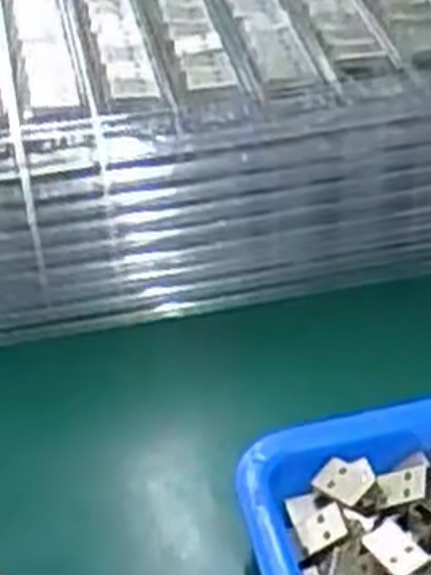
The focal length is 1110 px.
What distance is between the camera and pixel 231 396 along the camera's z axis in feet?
1.54

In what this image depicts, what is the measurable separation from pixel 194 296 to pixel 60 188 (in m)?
0.07

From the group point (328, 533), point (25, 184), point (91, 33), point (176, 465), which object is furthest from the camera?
point (176, 465)

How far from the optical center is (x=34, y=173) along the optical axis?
0.40 meters

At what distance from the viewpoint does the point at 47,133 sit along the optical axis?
0.40 metres

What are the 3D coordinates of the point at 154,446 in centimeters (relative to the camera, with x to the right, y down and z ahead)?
(-2.7, 7.1, 49.3)

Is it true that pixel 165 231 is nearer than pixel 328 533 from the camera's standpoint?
No

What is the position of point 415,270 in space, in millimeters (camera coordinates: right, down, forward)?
(80, -6, 446)

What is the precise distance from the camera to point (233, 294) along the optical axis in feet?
1.44

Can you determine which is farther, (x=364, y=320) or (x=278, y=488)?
(x=364, y=320)

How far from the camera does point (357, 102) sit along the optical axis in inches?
16.26

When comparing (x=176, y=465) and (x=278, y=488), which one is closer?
(x=278, y=488)

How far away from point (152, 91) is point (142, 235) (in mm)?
51

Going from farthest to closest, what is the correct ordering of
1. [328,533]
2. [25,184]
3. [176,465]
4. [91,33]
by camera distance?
[176,465] → [91,33] → [25,184] → [328,533]

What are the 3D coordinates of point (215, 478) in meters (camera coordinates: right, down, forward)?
(0.000, 0.087, 0.499)

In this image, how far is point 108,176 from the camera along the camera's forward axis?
40.1 centimetres

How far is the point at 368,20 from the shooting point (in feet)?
1.41

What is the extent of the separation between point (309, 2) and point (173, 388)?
164 millimetres

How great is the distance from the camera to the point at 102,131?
395 mm

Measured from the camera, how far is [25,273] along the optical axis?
1.366 feet

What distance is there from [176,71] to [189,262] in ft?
0.23

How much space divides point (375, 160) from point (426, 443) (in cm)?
11.6

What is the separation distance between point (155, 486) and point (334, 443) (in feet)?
0.59
